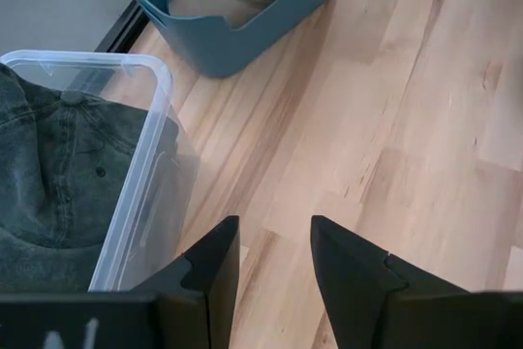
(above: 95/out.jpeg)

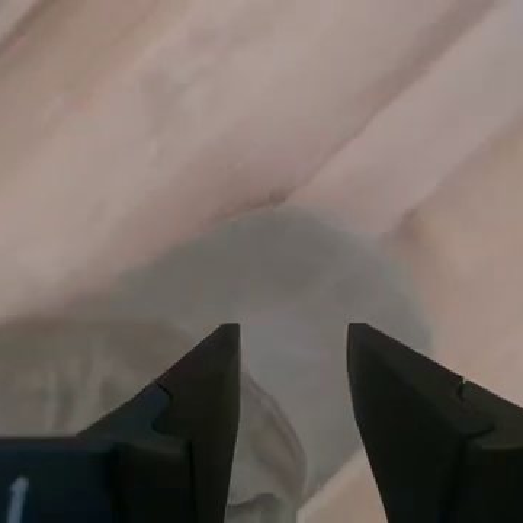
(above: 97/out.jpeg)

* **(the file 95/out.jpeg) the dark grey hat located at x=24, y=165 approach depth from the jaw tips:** 113 mm
